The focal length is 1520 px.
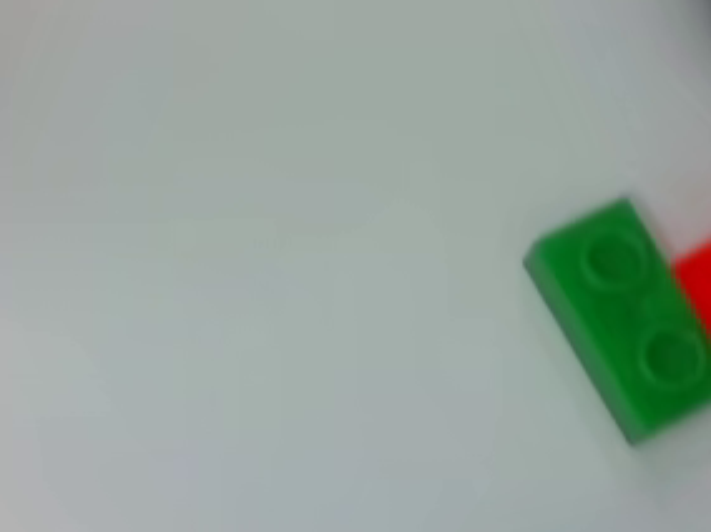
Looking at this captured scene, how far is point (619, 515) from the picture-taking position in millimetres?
211

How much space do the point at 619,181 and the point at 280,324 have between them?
0.055 m

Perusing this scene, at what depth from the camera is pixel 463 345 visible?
21.7 centimetres

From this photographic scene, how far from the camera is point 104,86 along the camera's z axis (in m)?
0.227

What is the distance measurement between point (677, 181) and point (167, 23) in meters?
0.080

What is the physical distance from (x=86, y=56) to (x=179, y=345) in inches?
1.85

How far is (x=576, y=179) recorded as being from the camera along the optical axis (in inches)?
8.88

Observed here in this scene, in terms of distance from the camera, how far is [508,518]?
0.690 ft

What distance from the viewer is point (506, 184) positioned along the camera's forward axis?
0.225 m

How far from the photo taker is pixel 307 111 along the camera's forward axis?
0.227 meters

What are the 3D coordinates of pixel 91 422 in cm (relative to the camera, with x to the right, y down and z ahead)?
(-3.7, 2.2, 21.2)

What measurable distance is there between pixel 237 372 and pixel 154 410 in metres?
0.013

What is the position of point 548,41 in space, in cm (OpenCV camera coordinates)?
(2.9, -3.4, 23.2)

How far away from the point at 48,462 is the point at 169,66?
62 millimetres

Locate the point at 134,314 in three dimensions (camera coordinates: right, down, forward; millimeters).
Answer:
(-32, 7, 217)

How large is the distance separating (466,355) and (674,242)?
0.117 ft

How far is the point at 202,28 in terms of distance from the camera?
230mm

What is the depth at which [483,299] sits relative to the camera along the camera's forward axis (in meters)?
0.219
